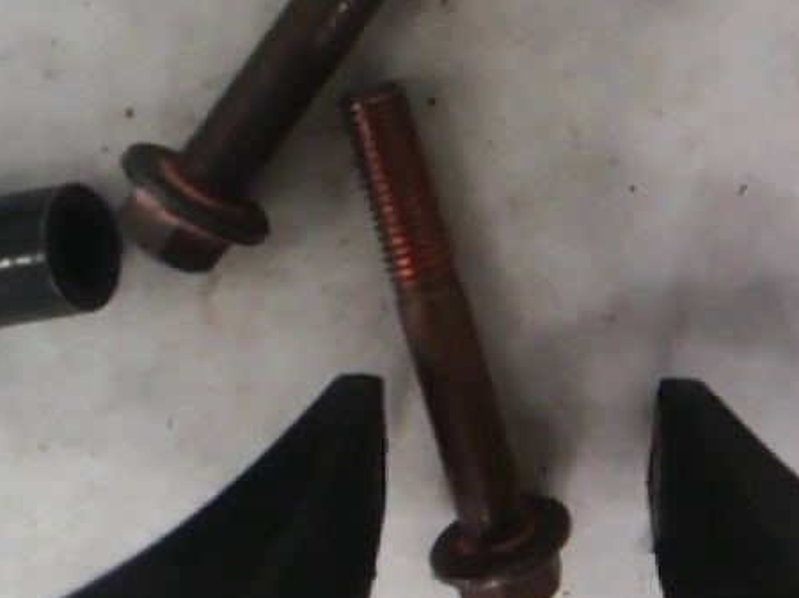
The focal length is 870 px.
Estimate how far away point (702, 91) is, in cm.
11.9
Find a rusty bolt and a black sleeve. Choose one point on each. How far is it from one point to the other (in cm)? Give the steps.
Rusty bolt: at (455, 384), depth ≈ 11.9 cm
Black sleeve: at (20, 258), depth ≈ 11.2 cm
Offset in the image plane ≈ 5.8 cm
Depth offset = 11.9 - 11.2 = 0.7 cm
Straight-line distance = sqrt(offset in the image plane^2 + depth offset^2) = sqrt(5.8^2 + 0.7^2) = 5.8 cm
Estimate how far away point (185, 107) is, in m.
0.124
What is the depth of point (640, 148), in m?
0.121
